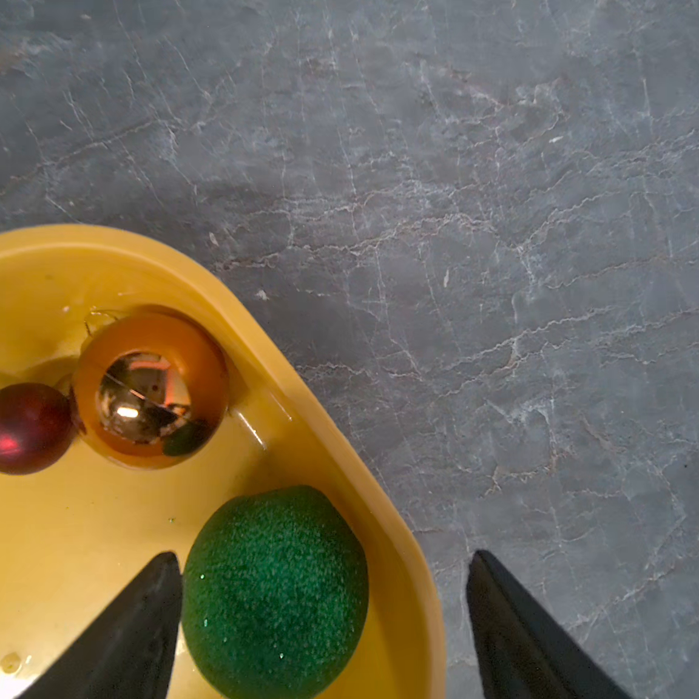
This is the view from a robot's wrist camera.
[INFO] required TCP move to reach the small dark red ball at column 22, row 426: left: 9.7 centimeters / up: 1.1 centimeters / forward: 4.1 centimeters
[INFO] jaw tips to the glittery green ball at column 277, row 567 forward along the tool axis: 1.2 centimeters
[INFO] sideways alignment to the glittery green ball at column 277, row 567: left: 1.4 centimeters
